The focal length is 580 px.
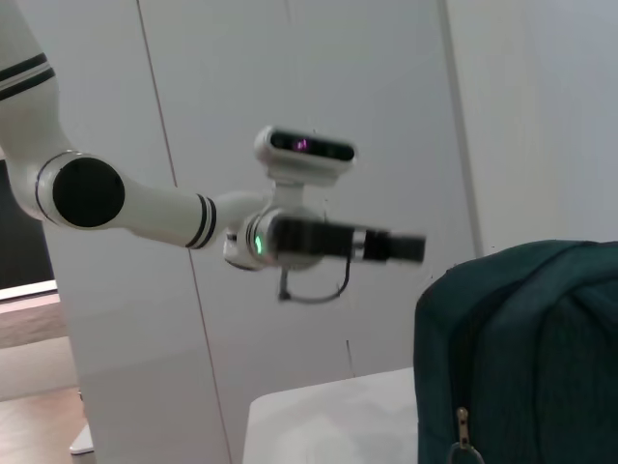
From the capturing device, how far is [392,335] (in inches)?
61.57

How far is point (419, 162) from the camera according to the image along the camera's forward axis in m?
1.466

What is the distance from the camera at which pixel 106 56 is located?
1.469 m

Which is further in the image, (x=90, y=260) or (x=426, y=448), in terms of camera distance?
(x=90, y=260)

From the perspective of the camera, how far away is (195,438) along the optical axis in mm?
1634

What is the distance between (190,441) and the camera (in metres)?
1.636

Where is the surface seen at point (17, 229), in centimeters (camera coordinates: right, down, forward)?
(-256.4, -3.9, 508.9)

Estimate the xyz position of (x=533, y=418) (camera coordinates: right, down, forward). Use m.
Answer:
(0.135, 0.114, 0.365)

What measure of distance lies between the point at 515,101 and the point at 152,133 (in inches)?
34.86

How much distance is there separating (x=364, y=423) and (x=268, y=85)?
1.011 metres

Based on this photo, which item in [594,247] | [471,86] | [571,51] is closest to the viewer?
[594,247]

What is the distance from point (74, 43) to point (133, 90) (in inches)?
7.08

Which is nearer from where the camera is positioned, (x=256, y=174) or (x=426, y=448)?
(x=426, y=448)

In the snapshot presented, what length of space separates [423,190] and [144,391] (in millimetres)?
935

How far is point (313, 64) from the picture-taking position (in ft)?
4.756

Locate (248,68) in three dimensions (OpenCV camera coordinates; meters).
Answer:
(-0.166, -0.414, 1.462)

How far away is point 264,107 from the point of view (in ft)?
4.842

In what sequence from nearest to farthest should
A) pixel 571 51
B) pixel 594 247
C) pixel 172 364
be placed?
1. pixel 594 247
2. pixel 571 51
3. pixel 172 364

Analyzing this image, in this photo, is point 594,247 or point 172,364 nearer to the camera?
point 594,247

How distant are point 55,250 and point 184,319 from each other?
1.273ft

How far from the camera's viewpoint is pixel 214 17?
1.447 metres

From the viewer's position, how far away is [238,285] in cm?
158.0

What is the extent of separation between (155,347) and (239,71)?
77.5cm
